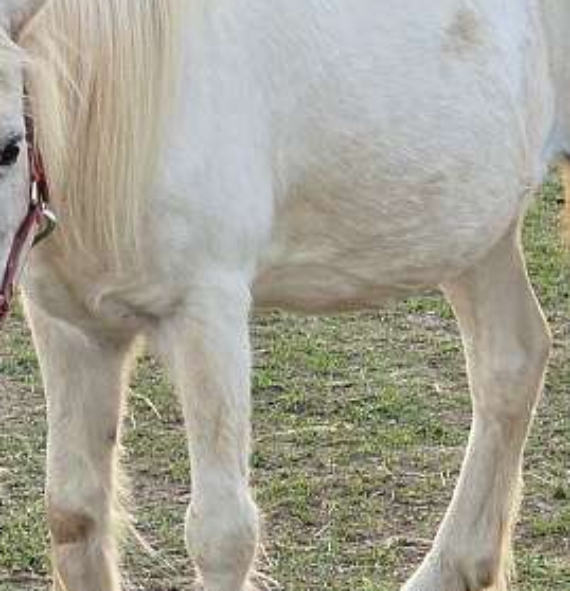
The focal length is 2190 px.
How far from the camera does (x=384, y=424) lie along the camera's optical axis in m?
5.72

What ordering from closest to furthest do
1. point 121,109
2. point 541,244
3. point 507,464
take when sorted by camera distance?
point 121,109
point 507,464
point 541,244

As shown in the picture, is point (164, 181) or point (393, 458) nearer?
point (164, 181)

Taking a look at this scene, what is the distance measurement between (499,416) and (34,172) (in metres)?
1.62

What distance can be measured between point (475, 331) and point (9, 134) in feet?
5.72

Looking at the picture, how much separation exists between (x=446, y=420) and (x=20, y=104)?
8.28 feet

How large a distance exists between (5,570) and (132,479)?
1.86 ft

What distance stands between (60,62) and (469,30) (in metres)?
1.06

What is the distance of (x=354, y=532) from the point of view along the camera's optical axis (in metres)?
5.11

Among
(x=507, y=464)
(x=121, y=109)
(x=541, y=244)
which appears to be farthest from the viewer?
(x=541, y=244)

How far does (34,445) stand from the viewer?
556 cm

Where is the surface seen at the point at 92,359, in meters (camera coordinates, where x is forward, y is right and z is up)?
(4.14, -0.37, -0.12)

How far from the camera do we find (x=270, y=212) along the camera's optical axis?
3.99 metres

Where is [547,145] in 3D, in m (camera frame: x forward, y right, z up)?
(4.63, 0.56, 0.32)

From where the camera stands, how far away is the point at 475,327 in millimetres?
4903

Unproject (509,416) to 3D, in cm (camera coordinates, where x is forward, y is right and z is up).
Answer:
(483, 49, -27)

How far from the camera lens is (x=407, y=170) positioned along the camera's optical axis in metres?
4.24

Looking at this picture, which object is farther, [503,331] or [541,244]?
[541,244]

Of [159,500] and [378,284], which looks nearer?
[378,284]

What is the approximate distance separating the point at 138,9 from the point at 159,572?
1599mm

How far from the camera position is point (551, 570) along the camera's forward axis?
495 cm

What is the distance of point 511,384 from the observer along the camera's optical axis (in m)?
4.84

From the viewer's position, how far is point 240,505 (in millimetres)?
3903
